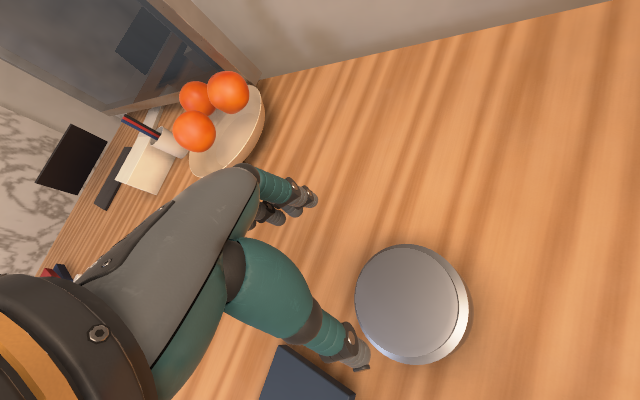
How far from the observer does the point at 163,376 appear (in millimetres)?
65

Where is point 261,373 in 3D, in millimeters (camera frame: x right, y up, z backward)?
(-87, -259, -402)

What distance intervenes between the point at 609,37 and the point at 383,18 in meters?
0.379

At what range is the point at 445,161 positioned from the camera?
1.199ft

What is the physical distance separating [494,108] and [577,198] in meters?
0.148

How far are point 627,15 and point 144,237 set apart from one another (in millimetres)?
517

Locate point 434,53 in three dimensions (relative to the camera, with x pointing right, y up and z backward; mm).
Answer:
(189, 242, -445)

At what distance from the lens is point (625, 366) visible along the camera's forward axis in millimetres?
217

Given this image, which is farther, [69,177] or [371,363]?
[69,177]

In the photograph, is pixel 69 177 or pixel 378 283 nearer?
pixel 378 283

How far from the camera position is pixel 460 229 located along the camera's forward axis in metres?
0.324

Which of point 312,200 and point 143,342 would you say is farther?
point 312,200

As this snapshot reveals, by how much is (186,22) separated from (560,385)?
0.772 m

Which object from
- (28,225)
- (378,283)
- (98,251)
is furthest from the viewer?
(28,225)

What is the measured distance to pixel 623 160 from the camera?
265mm

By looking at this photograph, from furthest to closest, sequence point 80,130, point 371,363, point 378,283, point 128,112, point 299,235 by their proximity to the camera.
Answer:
point 128,112, point 80,130, point 299,235, point 371,363, point 378,283

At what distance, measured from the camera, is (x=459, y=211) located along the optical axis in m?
0.332

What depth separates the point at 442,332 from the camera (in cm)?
23.4

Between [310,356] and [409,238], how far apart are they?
0.689ft

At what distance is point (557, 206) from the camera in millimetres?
280

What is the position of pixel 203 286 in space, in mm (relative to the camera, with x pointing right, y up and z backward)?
(-34, -25, -79)

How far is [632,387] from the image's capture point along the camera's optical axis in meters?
0.212

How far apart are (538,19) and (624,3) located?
0.262ft
